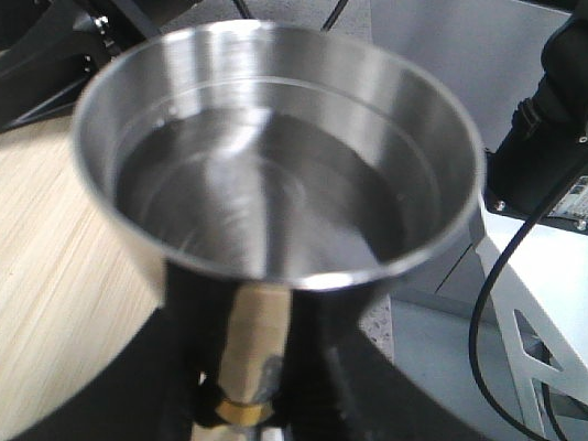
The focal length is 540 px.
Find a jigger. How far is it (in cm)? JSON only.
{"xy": [276, 168], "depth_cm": 12.0}
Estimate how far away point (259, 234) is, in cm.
12.0
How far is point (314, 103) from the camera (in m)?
0.115
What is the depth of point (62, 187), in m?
0.252
